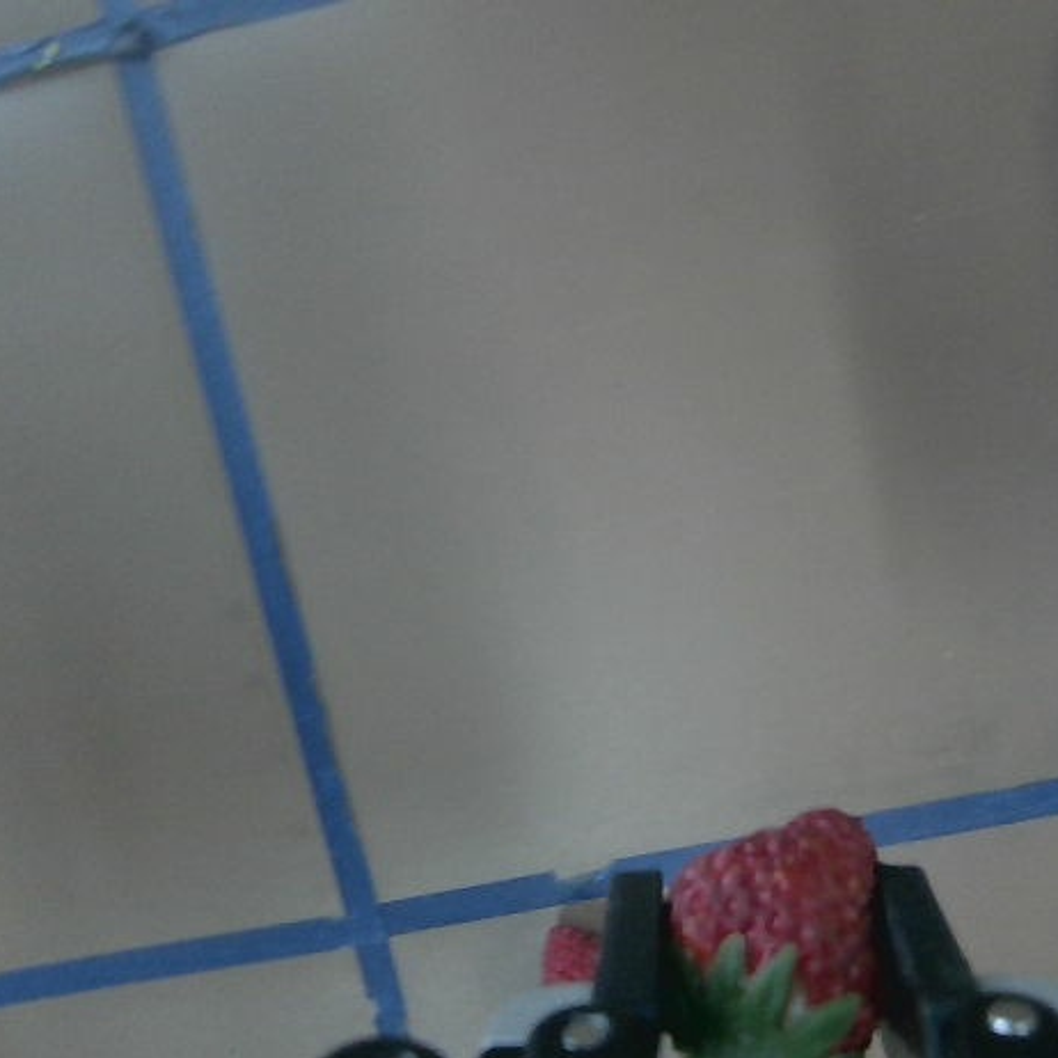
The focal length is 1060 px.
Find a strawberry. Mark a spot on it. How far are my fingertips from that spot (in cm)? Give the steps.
Where the fingertips would meet: pixel (766, 936), depth ≈ 16.0 cm
Strawberry: pixel (770, 1013), depth ≈ 12.5 cm
Ahead = object depth - fingertip depth = 12.5 - 16.0 = -3.5 cm
Right of the fingertips ≈ -0.2 cm
Down from the fingertips ≈ -0.4 cm
Distance = √(ahead² + right² + down²) = √((-3.5)² + (-0.2)² + (-0.4)²) = 3.5 cm
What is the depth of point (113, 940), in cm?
29.2
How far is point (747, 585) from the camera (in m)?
0.270
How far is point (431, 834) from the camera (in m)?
0.283
